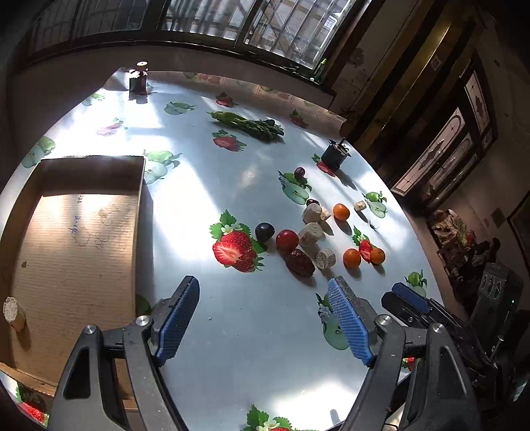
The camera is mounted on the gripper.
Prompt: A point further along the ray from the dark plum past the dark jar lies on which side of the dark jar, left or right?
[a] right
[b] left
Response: [b] left

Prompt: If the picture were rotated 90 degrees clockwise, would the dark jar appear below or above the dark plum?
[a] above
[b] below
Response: [a] above

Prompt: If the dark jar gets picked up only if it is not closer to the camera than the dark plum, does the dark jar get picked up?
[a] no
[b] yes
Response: [b] yes

